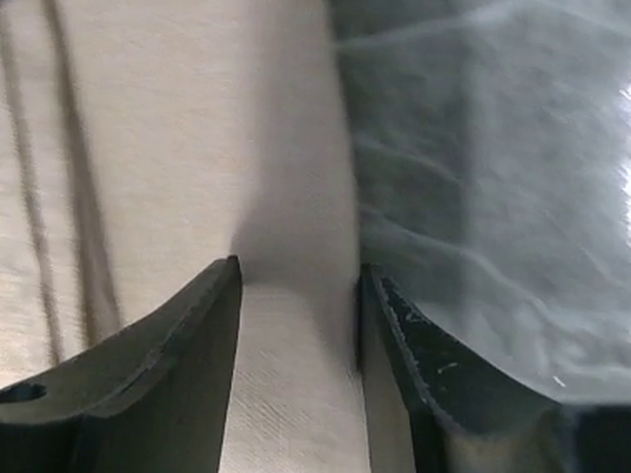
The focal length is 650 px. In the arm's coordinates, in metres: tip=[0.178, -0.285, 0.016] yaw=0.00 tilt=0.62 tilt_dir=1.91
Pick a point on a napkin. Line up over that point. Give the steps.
Napkin: pixel (160, 64)
Going straight down, the gripper lands at: (302, 272)
Offset right in the picture ≈ -0.031 m
Offset up in the picture ≈ 0.047 m
Picture right, in the arm's axes = (cos(yaw), sin(yaw)) = (cos(0.00), sin(0.00)) = (1.000, 0.000)
Picture up, in the arm's axes = (-sin(yaw), cos(yaw)) = (0.000, 1.000)
Move = offset right × picture right + offset up × picture up = -0.031 × (1.000, 0.000) + 0.047 × (0.000, 1.000) = (-0.031, 0.047) m
Goal = tip + move = (0.178, -0.285) + (-0.031, 0.047) = (0.147, -0.238) m
Length of the move = √((-0.031)² + 0.047²) = 0.056 m
Lined up before moving (within 0.02 m)? 0.056 ≥ 0.02, so no
